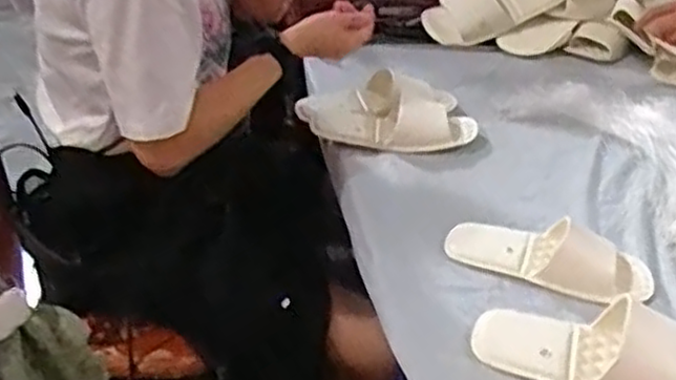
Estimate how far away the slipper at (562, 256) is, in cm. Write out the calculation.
Edge pixels: (452, 228), (654, 288)
Real size across the line of sight: about 23.2 cm
Apparent size = sqrt((654 - 452)^2 + (288 - 228)^2) = 211 px
Focal length: about 770 px
Distance = focal length * real size / apparent size = 770 * 23.2 / 211 = 84.7 cm
